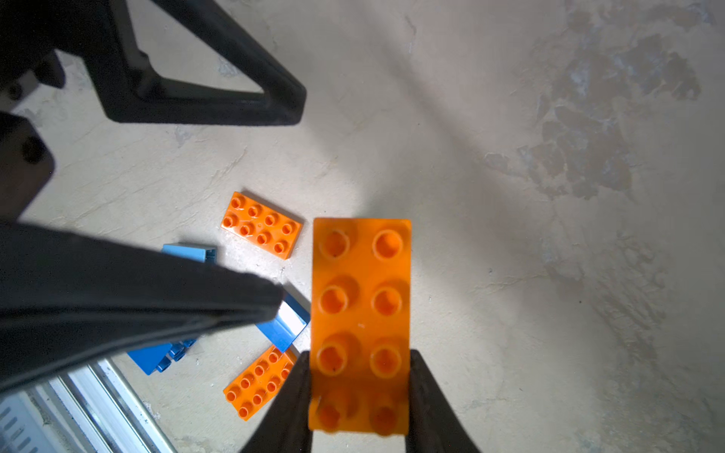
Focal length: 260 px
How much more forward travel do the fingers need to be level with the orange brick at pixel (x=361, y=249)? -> approximately 1.1 cm
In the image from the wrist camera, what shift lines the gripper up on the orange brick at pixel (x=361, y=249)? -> 0.0 cm to the right / 4.2 cm up
